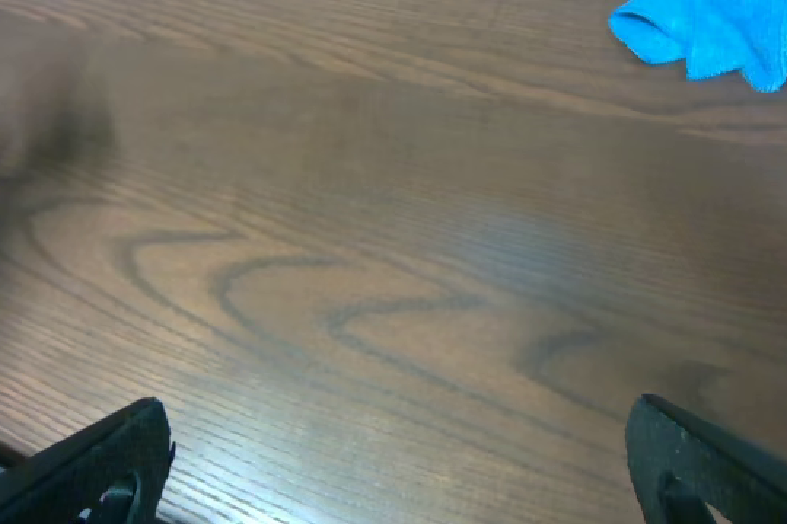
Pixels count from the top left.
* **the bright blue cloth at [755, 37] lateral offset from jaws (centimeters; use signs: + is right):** +27.8
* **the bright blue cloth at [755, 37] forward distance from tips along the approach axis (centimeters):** 32.8
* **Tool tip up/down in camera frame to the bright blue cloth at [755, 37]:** up
